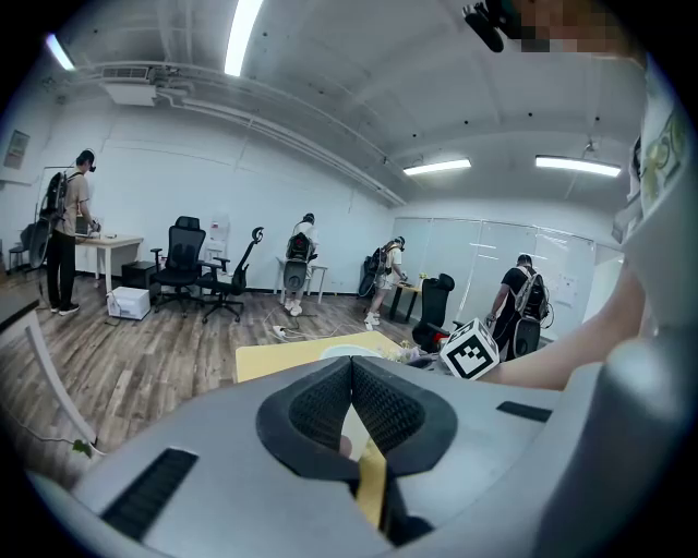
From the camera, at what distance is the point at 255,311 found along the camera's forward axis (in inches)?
95.72

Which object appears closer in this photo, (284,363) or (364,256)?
(284,363)

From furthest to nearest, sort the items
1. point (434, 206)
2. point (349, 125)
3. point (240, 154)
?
point (434, 206) → point (349, 125) → point (240, 154)

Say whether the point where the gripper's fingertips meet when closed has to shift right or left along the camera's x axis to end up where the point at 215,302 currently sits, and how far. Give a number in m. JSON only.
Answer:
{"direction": "left", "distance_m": 2.000}

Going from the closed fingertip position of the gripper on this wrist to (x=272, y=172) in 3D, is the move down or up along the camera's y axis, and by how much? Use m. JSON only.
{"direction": "up", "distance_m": 2.201}

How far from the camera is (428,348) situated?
1.689 m

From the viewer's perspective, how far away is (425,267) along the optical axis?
4.134 m

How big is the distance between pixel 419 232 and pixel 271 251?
3.824 meters

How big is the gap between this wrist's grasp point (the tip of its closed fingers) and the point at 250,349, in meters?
0.572

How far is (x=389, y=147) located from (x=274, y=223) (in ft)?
11.661

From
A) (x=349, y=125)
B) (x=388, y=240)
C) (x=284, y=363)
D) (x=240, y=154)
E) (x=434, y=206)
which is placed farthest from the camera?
(x=388, y=240)

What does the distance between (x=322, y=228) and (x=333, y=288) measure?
1629 millimetres

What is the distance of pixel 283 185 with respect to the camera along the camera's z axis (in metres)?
3.076

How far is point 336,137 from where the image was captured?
3.268 metres

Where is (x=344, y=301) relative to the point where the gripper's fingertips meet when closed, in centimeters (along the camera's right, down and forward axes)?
(-22.9, 57.8, 409.6)

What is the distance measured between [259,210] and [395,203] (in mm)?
3854

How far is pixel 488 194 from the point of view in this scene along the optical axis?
119.67 inches

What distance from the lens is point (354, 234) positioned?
4555mm

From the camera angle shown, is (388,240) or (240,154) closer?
(240,154)

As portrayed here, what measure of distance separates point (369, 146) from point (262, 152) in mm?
2502

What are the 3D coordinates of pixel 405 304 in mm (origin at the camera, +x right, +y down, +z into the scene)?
(1411, 746, 4281)

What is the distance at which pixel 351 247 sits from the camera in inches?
180.17

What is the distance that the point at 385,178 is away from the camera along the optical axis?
4433 mm

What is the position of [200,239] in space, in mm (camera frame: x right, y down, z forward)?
(-2276, -565, 1913)

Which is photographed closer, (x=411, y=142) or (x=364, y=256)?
(x=411, y=142)

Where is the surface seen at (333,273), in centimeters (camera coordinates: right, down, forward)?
(-52.3, -10.7, 438.7)

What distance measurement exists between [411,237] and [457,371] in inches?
187.20
